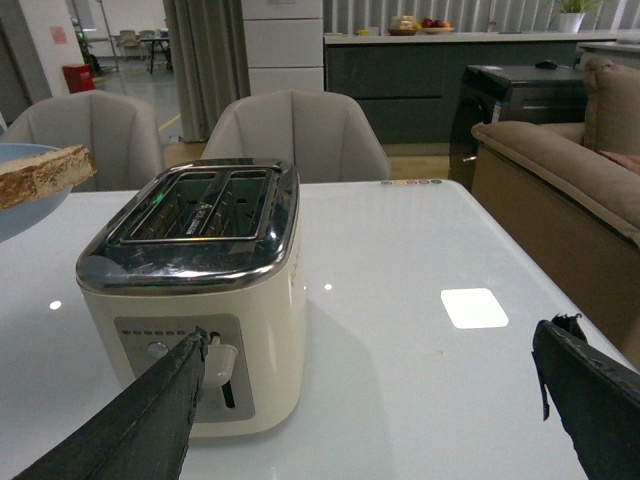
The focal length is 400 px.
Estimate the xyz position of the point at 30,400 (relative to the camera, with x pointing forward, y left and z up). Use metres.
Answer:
(0.402, 0.296, -0.159)

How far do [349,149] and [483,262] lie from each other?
52.9 cm

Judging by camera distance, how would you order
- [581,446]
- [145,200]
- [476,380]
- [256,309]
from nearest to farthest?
[581,446] → [256,309] → [145,200] → [476,380]

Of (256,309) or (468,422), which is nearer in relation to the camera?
(256,309)

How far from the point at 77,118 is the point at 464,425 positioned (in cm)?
112.2

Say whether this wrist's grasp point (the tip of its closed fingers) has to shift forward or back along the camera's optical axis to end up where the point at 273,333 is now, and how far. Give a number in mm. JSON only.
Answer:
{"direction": "forward", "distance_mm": 188}

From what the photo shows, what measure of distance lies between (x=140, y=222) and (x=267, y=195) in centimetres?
11.0

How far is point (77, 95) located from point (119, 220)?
0.938m

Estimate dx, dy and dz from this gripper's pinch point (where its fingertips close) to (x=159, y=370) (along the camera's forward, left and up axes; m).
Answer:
(-0.018, 0.041, -0.004)

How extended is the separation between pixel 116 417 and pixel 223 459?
0.318 m

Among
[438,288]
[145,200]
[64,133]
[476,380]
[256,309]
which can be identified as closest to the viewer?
[256,309]

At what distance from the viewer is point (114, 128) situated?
101.3 cm

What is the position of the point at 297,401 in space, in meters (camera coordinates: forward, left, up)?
(0.356, 0.021, -0.141)

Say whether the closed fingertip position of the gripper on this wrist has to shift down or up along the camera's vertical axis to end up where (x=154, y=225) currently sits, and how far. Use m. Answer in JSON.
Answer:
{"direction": "up", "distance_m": 0.039}

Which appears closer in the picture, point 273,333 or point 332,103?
point 273,333

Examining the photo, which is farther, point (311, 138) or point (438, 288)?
point (311, 138)

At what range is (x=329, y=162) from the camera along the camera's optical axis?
1.052m

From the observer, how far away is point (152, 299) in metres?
0.253

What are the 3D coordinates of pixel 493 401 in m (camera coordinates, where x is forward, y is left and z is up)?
(0.391, -0.170, -0.155)

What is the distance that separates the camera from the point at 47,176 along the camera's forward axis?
212 millimetres

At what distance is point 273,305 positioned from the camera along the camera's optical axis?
28.0 cm

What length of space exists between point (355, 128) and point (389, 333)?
670mm

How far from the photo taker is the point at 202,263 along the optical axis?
26.2 cm

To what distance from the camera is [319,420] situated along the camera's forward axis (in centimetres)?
37.6

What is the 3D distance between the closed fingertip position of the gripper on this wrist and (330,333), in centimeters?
38.8

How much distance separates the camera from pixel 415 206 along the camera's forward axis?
2.551ft

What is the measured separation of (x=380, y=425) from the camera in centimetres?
37.1
